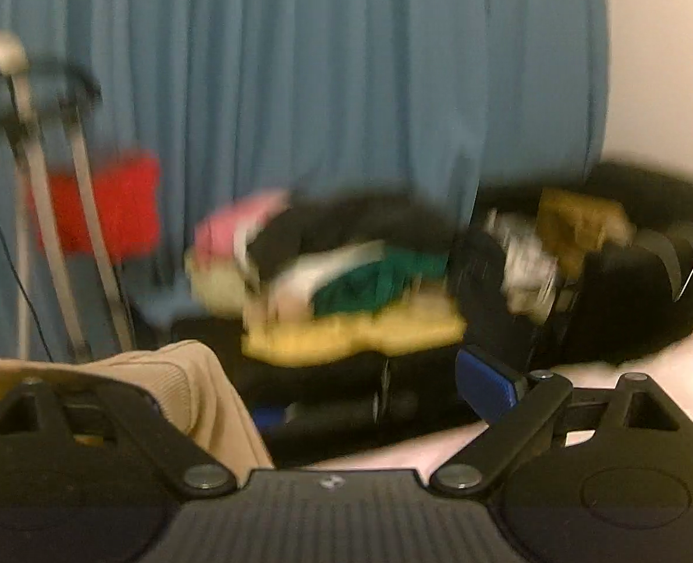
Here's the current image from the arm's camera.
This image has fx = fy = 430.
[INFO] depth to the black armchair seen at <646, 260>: 76 cm
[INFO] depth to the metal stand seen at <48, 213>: 59 cm
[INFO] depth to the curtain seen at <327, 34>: 106 cm
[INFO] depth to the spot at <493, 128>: 128 cm
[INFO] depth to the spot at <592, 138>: 139 cm
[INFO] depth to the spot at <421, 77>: 113 cm
